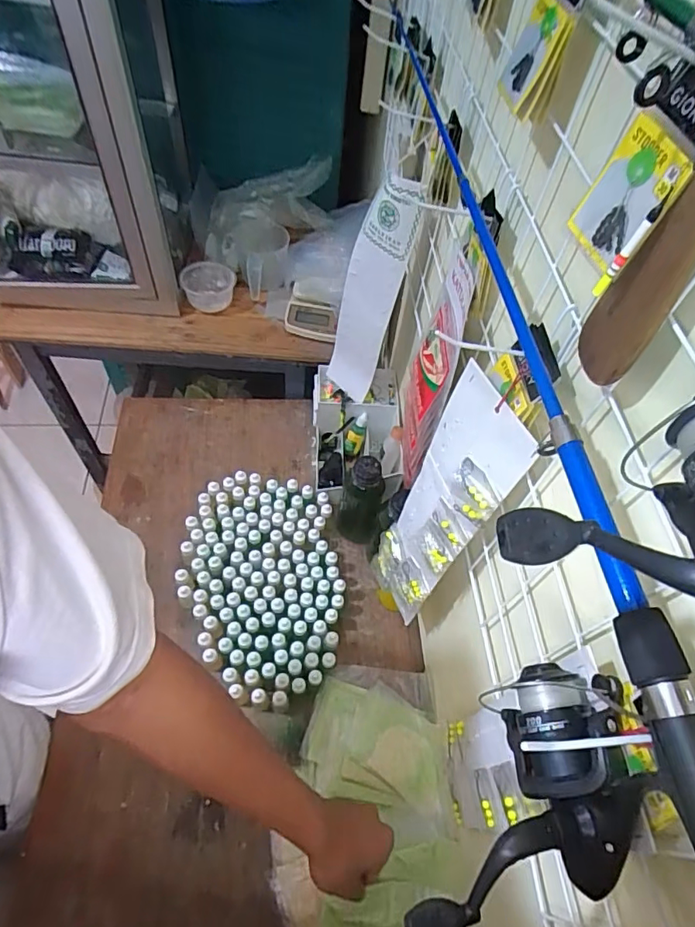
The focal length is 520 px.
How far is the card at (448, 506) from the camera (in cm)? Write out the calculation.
Edge pixels: (508, 405), (402, 618)
Physical span ≈ 25.5 cm
Apparent span = √((508 - 402)² + (618 - 405)²) = 238 px
Distance from the camera = focal length × physical span / apparent span = 520 × 25.5 / 238 = 55.7 cm
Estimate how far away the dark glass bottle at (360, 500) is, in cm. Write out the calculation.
Edge pixels: (371, 455), (352, 542)
Physical span ≈ 13.9 cm
Apparent span = √((371 - 352)² + (542 - 455)²) = 89 px
Distance from the camera = focal length × physical span / apparent span = 520 × 13.9 / 89 = 81.2 cm
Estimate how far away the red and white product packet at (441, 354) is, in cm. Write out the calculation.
Edge pixels: (468, 263), (403, 482)
Physical span ≈ 26.8 cm
Apparent span = √((468 - 403)² + (482 - 263)²) = 228 px
Distance from the camera = focal length × physical span / apparent span = 520 × 26.8 / 228 = 61.1 cm
